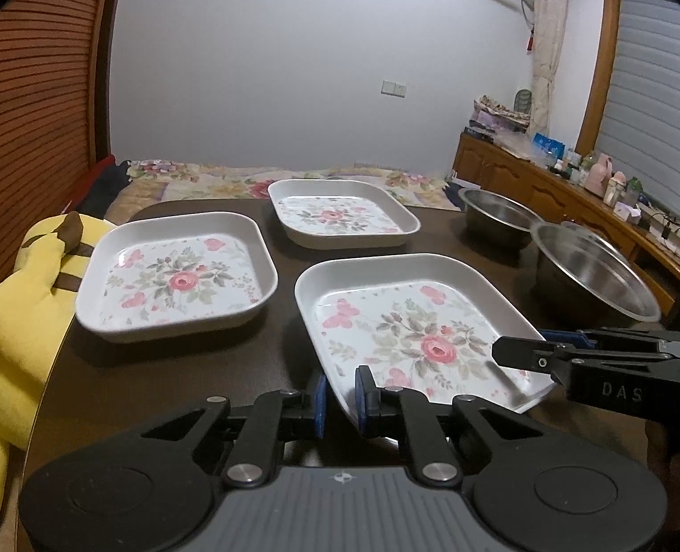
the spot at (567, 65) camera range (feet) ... 4.8
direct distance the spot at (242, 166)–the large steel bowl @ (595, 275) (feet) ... 6.8
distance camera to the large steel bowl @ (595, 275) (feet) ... 1.1
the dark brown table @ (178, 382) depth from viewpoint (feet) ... 0.5
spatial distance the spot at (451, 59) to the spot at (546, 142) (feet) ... 2.8
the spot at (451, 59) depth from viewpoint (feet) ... 6.0
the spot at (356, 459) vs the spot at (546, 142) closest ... spot at (356, 459)
